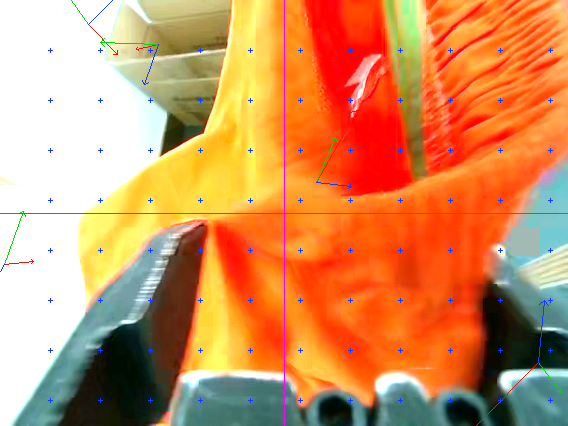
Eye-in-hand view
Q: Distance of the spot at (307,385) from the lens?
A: 10.5 cm
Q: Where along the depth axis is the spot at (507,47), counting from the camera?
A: 9.5 cm
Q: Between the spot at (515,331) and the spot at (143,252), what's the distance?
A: 7.7 cm
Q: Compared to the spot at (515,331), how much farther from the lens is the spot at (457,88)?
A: 3.6 cm
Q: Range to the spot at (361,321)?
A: 7.8 cm
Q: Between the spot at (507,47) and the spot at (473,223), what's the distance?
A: 5.9 cm
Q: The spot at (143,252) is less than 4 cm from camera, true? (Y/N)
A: N
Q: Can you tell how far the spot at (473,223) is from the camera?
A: 7.0 cm
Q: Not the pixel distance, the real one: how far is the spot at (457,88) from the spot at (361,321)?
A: 7.3 cm
